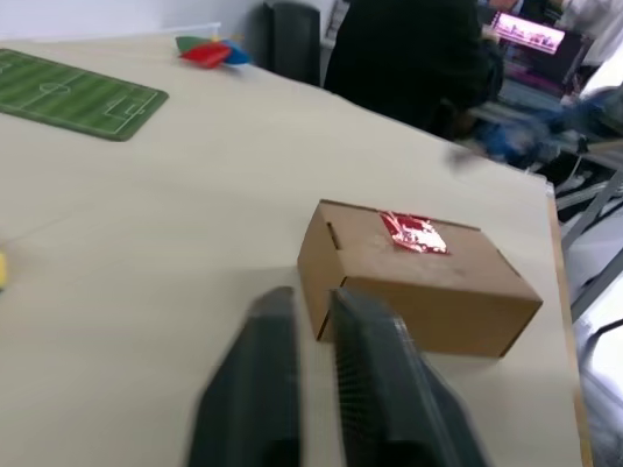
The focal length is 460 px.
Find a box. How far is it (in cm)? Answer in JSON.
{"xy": [420, 283], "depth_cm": 26.6}
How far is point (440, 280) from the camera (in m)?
0.27
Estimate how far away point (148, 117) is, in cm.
47.7
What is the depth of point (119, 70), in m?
0.57
